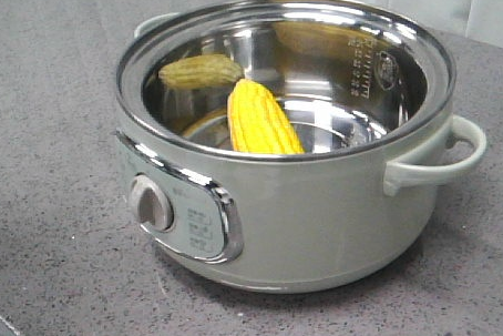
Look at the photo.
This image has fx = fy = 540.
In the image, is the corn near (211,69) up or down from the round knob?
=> up
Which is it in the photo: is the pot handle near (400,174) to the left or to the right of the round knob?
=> right
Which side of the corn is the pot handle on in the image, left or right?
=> right
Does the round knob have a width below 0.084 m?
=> Yep.
